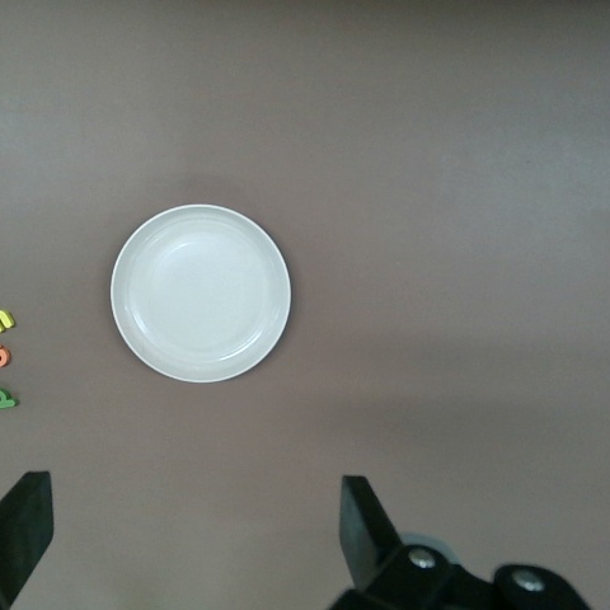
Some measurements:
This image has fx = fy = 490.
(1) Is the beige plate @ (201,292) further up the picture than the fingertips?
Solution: Yes.
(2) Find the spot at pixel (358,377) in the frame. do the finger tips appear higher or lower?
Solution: Lower.
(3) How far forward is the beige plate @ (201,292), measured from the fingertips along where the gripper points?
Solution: 15.9 in.
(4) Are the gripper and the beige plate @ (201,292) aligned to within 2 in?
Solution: Yes.
